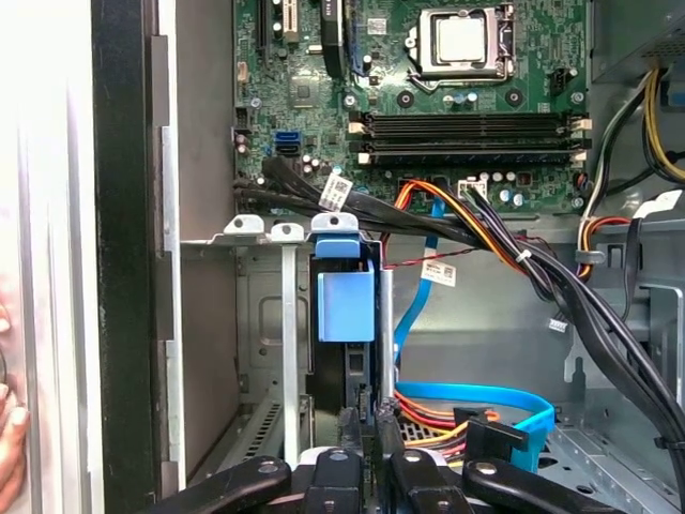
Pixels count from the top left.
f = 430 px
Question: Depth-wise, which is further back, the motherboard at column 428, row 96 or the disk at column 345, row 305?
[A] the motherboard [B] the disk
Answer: [A] the motherboard

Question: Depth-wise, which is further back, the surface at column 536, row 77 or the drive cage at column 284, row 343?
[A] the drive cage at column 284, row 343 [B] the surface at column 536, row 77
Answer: [B] the surface at column 536, row 77

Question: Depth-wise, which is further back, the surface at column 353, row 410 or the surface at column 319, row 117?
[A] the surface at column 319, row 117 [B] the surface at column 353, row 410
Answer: [A] the surface at column 319, row 117

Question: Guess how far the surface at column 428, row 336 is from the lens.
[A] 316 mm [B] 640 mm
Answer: [A] 316 mm

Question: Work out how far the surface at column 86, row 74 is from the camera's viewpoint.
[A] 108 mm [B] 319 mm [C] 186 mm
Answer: [B] 319 mm

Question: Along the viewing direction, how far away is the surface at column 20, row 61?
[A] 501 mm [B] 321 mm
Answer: [B] 321 mm

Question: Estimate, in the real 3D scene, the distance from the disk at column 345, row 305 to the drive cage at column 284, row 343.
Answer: 28 mm

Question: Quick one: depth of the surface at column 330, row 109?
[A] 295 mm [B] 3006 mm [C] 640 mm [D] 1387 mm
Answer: [A] 295 mm

